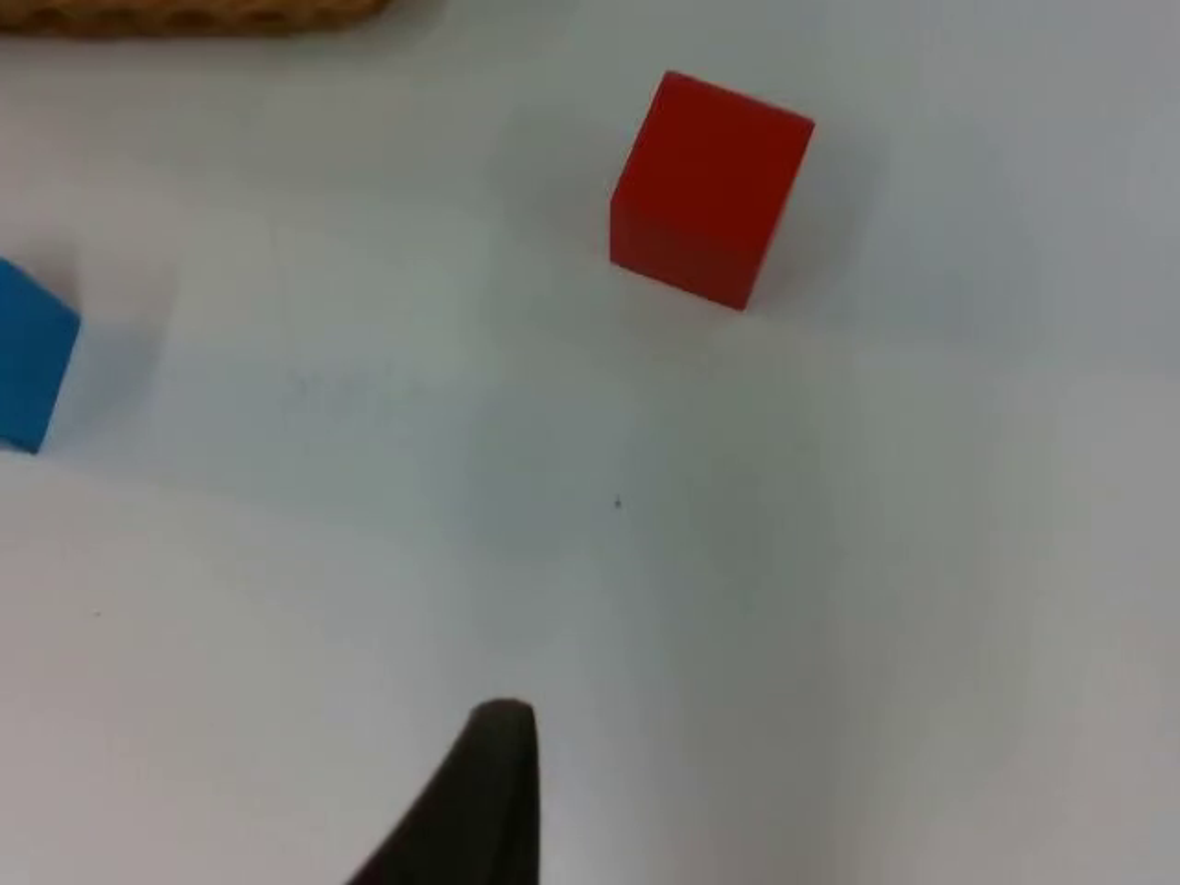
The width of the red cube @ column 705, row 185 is 47 mm.
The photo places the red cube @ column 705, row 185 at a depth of 334 mm.
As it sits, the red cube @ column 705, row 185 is 48 mm tall.
